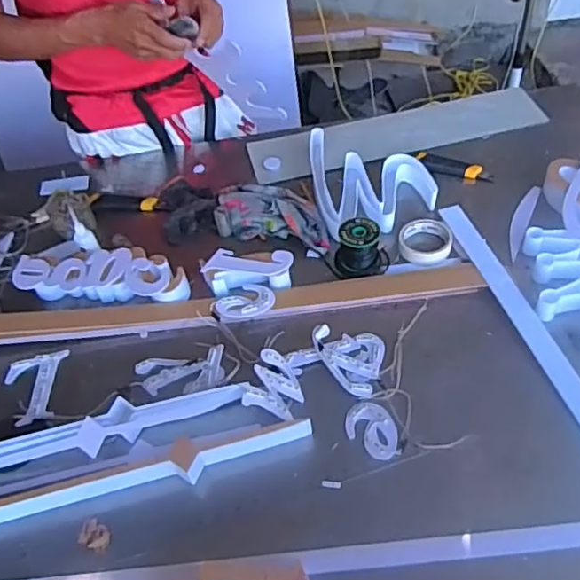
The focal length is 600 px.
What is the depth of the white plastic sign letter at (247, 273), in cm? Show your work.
Endpoints: (200, 271), (290, 273)
Real size ≈ 14.8 cm
Size in pixels = √((290 − 200)² + (273 − 271)²) = 90 px
Distance from the camera = focal length × real size / size in pixels = 600 × 14.8 / 90 = 98.7 cm
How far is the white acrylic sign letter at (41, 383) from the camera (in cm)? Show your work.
Endpoints: (67, 350), (16, 427)
Real size ≈ 13.9 cm
Size in pixels = √((67 − 16)² + (427 − 350)²) = 92 px
Distance from the camera = focal length × real size / size in pixels = 600 × 13.9 / 92 = 90.7 cm
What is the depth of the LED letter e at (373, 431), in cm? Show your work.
Endpoints: (372, 400), (372, 459)
Real size ≈ 8.1 cm
Size in pixels = 459 − 400 = 59 px
Distance from the camera = focal length × real size / size in pixels = 600 × 8.1 / 59 = 82.4 cm
